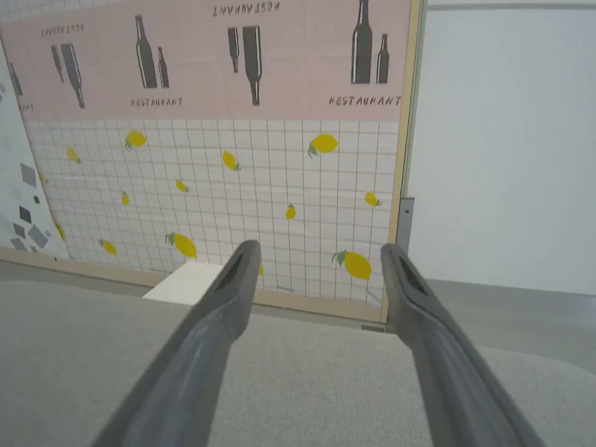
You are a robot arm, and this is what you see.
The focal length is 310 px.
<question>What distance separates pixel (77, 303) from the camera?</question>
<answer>Looks like 51.5 centimeters.</answer>
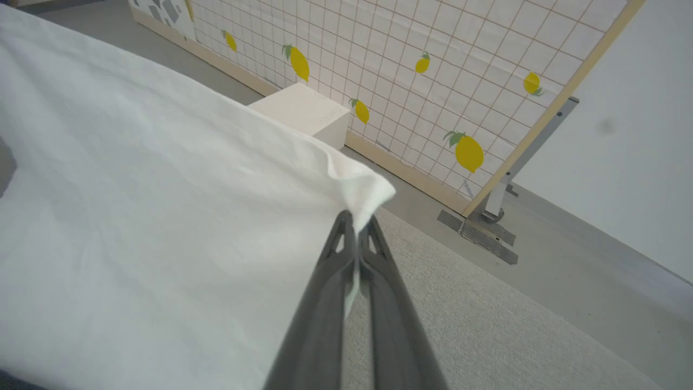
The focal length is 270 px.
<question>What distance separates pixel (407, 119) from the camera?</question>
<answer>Looks like 75.9 centimeters.</answer>
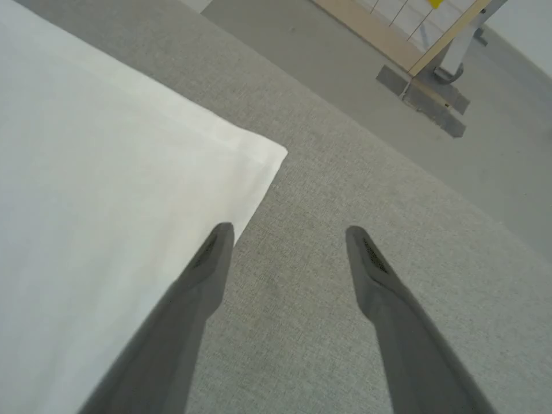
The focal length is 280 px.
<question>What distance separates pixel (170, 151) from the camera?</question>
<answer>Looks like 19.7 centimeters.</answer>
